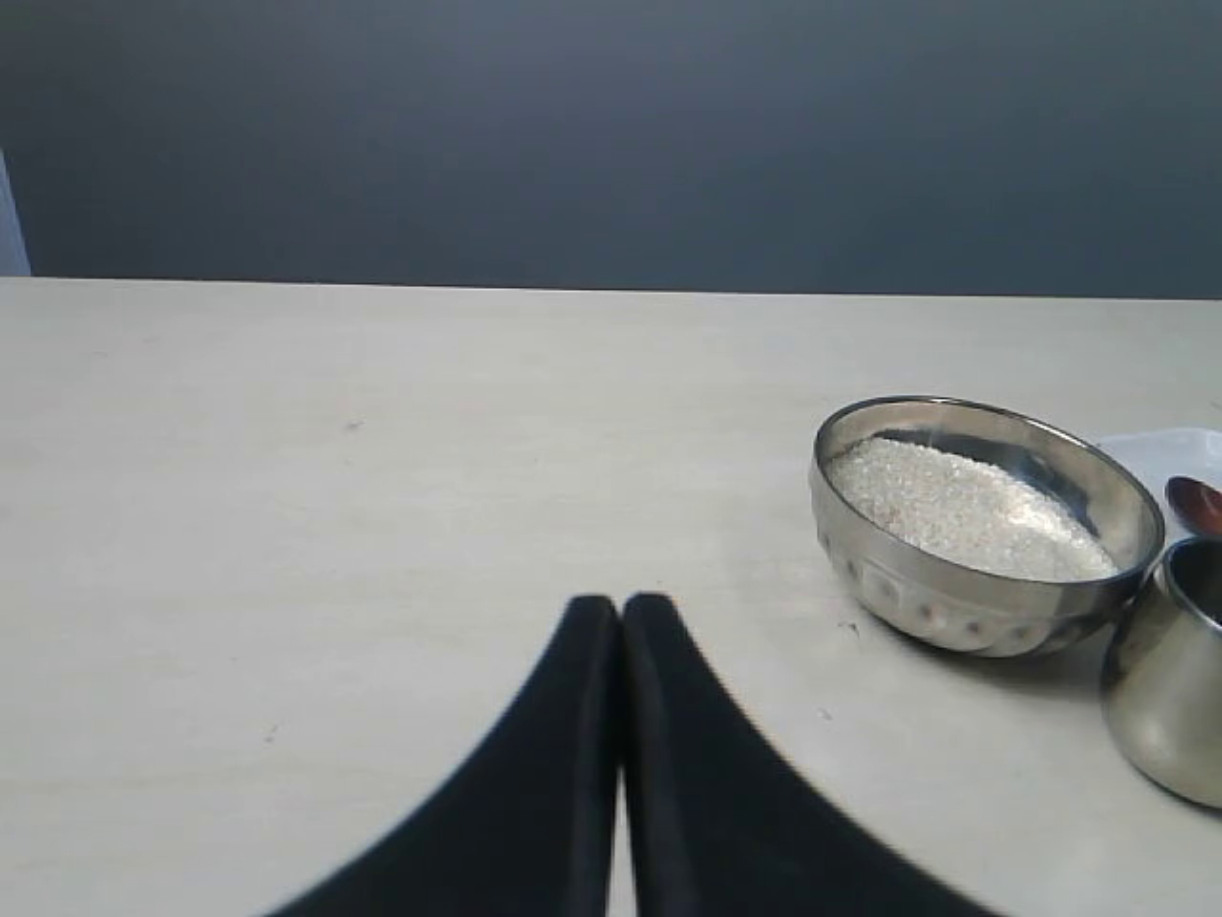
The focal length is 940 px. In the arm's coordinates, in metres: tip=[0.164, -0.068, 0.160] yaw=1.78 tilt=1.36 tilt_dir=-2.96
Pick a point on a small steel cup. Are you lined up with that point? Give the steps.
Small steel cup: at (1173, 667)
Where the gripper would land if lowered vertically: below the image
Error right in the image ≈ 0.219 m
Error up in the image ≈ 0.152 m
Image right, in the arm's axes = (cos(yaw), sin(yaw)) = (cos(1.78), sin(1.78)) = (-0.208, 0.978)
Image up, in the arm's axes = (-sin(yaw), cos(yaw)) = (-0.978, -0.208)
Move = error right × image right + error up × image up = 0.219 × (-0.208, 0.978) + 0.152 × (-0.978, -0.208) = (-0.194, 0.183) m
Target = tip + move = (0.164, -0.068) + (-0.194, 0.183) = (-0.030, 0.115) m
Length of the move = √((-0.194)² + 0.183²) = 0.267 m
Lined up (within 0.02 m)? 0.267 ≥ 0.02, so no
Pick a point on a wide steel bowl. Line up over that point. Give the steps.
Wide steel bowl: at (984, 522)
Where the gripper would land if lowered vertically: below the image
Error right in the image ≈ 0.199 m
Error up in the image ≈ 0.263 m
Image right, in the arm's axes = (cos(yaw), sin(yaw)) = (cos(1.78), sin(1.78)) = (-0.208, 0.978)
Image up, in the arm's axes = (-sin(yaw), cos(yaw)) = (-0.978, -0.208)
Move = error right × image right + error up × image up = 0.199 × (-0.208, 0.978) + 0.263 × (-0.978, -0.208) = (-0.299, 0.140) m
Target = tip + move = (0.164, -0.068) + (-0.299, 0.140) = (-0.135, 0.072) m
Length of the move = √((-0.299)² + 0.140²) = 0.330 m
Lined up already (within 0.02 m)? 0.330 ≥ 0.02, so no
